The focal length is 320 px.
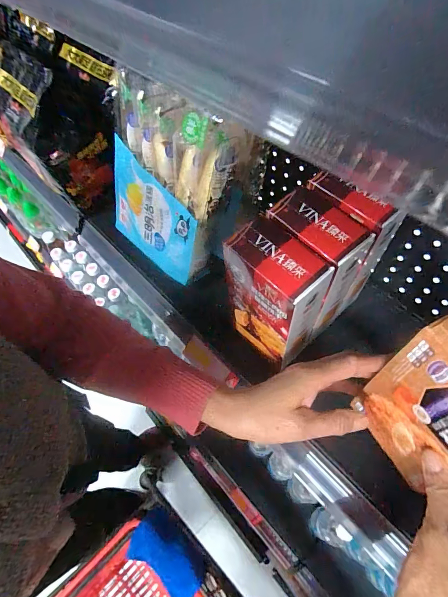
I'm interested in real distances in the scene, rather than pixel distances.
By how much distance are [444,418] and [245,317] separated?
205 millimetres

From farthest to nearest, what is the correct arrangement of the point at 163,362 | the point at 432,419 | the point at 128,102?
the point at 128,102, the point at 163,362, the point at 432,419

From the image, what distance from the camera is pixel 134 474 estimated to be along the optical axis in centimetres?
108.4

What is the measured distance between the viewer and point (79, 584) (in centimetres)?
51.4

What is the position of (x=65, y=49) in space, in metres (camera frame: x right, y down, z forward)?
(-0.270, -0.425, 0.550)

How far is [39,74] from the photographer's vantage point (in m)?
0.47

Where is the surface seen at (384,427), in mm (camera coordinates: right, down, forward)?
(163, 131, 327)

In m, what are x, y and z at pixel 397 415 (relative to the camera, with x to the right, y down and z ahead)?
(0.159, 0.108, 0.295)

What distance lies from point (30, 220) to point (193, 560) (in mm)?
1100

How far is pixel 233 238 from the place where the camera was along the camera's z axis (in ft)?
0.96

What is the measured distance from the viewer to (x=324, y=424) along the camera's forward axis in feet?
0.93

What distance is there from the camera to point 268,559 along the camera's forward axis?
95.6 cm

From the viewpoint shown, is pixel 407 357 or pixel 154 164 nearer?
pixel 407 357

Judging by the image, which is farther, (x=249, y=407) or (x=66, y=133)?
(x=66, y=133)

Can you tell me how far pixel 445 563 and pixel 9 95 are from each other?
30.25 inches

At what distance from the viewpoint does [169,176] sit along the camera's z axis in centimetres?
41.4

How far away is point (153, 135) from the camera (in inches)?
15.55

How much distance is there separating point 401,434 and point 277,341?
14.3 centimetres

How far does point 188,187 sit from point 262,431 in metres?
0.29

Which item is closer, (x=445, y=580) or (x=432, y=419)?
(x=445, y=580)

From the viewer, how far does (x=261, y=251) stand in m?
0.28

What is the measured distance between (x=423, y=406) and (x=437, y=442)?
0.03m

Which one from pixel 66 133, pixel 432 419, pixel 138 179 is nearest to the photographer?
pixel 432 419
